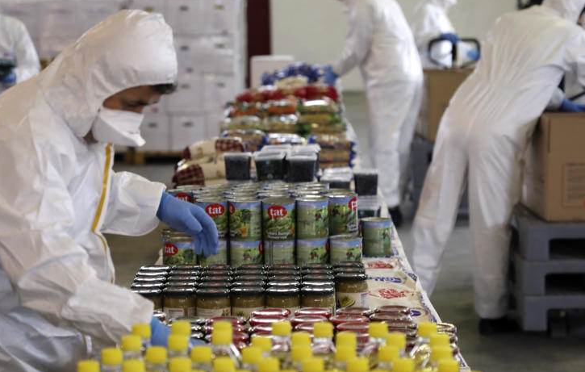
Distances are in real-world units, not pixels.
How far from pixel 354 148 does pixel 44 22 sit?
5984 millimetres

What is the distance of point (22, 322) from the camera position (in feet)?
7.90

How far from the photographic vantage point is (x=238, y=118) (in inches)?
232

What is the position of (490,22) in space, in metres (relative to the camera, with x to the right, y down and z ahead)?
(3.78, -3.12, 17.57)

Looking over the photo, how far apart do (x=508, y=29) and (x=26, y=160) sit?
3.79m

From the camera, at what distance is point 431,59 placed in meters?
10.2

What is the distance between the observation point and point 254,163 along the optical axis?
13.4ft

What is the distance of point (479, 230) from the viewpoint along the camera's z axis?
5155mm

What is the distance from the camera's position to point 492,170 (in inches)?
200

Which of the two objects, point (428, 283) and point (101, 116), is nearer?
point (101, 116)

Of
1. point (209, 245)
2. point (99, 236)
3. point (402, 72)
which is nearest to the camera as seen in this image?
point (99, 236)

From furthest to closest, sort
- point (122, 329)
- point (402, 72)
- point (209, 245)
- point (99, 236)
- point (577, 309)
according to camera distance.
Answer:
point (402, 72), point (577, 309), point (209, 245), point (99, 236), point (122, 329)

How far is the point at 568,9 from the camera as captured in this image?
5352 mm

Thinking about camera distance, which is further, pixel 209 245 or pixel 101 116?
pixel 209 245

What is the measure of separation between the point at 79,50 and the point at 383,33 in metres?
5.99

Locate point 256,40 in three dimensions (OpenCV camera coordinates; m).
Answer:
(-0.69, -2.84, 17.77)

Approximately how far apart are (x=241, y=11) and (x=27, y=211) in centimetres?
1005

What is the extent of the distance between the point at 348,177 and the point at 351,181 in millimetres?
138

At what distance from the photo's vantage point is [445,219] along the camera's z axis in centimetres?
545

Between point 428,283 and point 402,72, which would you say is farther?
point 402,72

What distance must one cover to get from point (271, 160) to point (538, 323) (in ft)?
6.39

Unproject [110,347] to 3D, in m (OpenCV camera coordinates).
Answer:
(-0.42, 0.37, 2.06)

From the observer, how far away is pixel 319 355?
1958 millimetres
